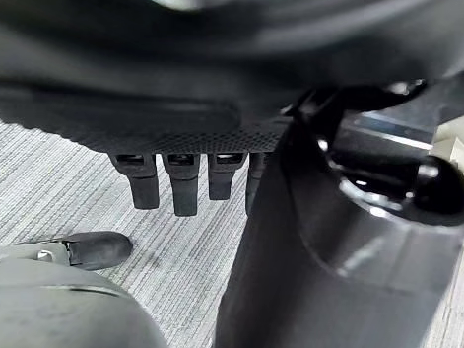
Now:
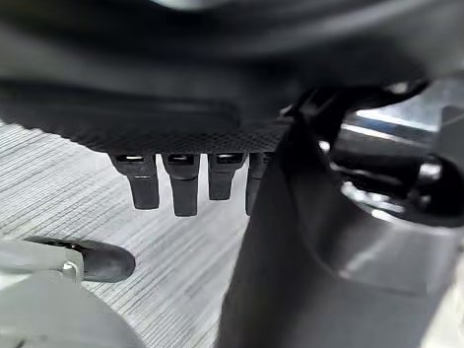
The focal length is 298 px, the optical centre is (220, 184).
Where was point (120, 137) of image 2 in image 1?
on the gripper
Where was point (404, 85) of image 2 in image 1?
on the gripper
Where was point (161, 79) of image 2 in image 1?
on the gripper
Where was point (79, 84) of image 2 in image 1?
on the gripper
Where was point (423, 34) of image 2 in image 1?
on the gripper
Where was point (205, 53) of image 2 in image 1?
on the gripper
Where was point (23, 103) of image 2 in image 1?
on the gripper
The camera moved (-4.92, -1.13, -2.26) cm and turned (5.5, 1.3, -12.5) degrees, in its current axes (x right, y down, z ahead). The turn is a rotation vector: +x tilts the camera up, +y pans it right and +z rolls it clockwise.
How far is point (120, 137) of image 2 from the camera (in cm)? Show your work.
In image 1: it moves with the camera, so can't triangulate
Depth ~ 7.9 cm
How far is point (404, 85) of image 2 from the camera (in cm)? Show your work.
In image 1: it moves with the camera, so can't triangulate
Depth ~ 5.5 cm
